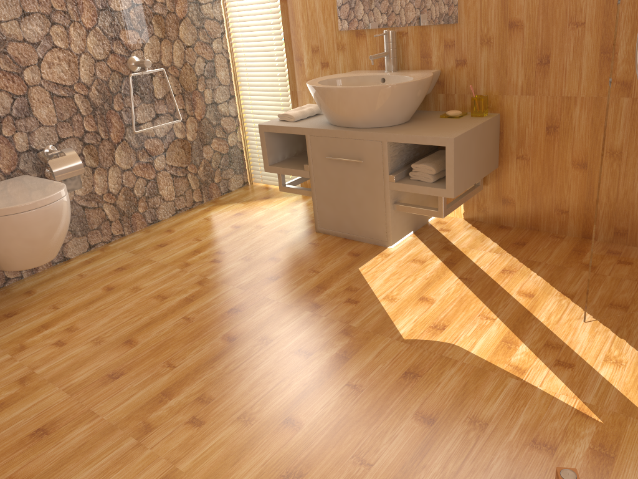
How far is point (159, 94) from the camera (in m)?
2.991
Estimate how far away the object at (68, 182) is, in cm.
274.9
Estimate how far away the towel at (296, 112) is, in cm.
302.8
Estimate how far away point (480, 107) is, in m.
2.587
